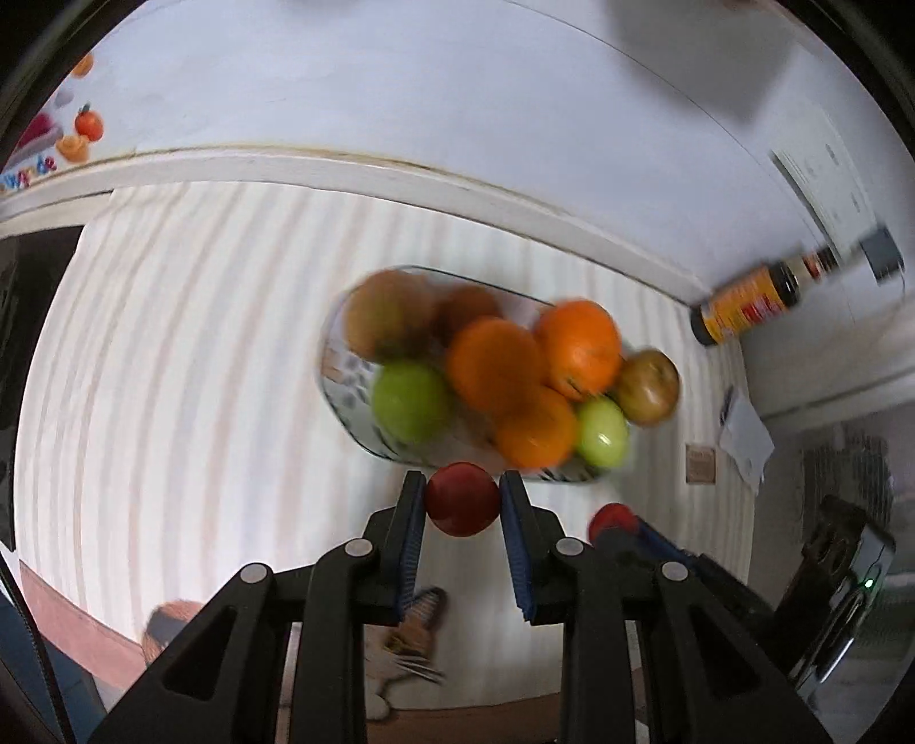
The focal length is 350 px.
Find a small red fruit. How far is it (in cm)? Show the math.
Pixel: (462, 499)
Endpoints: (445, 466), (479, 533)
Apparent span = sqrt((479 - 445)**2 + (533 - 466)**2) = 75 px
Physical span ~ 2.7 cm
Depth = focal length * physical span / apparent span = 350 * 2.7 / 75 = 12.6 cm
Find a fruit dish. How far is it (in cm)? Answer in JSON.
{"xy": [343, 390], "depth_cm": 24.2}
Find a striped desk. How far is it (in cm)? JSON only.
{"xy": [172, 372], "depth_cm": 21.8}
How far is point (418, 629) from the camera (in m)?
0.228
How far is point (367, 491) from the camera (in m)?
0.247
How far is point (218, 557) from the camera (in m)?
0.198
